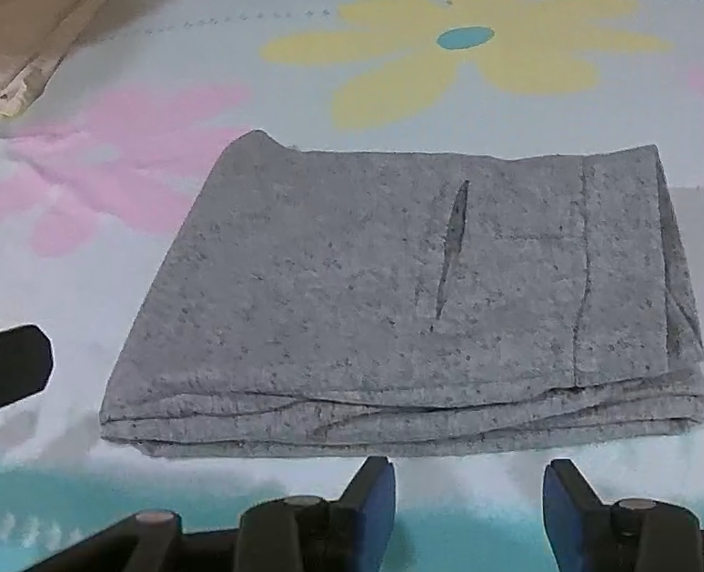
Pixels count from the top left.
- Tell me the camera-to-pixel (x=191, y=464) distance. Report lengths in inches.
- approx. 12.6 inches
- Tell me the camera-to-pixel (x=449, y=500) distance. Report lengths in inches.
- approx. 11.2 inches
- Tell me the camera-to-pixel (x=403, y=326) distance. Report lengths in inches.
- approx. 14.1 inches
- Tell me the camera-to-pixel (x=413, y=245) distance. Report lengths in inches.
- approx. 15.8 inches
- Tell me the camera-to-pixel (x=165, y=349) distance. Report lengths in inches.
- approx. 14.5 inches
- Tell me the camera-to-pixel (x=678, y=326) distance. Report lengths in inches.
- approx. 12.7 inches
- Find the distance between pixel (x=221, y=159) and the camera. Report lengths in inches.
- approx. 19.8 inches
